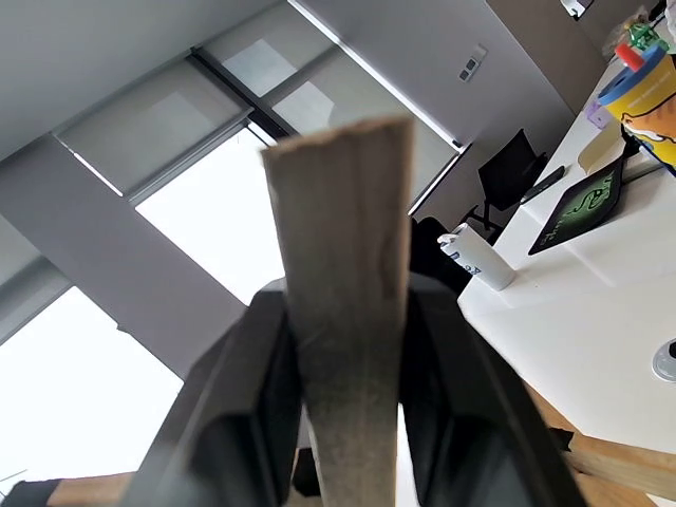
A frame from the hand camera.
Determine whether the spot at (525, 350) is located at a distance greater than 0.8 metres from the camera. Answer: no
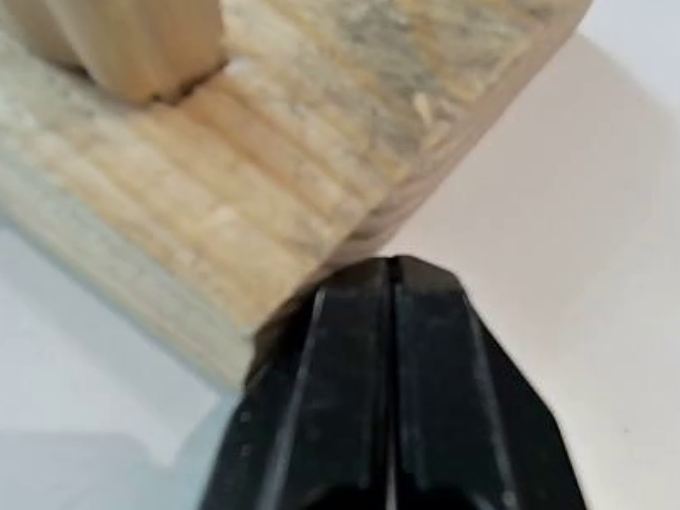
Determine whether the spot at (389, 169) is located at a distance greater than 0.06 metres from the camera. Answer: yes
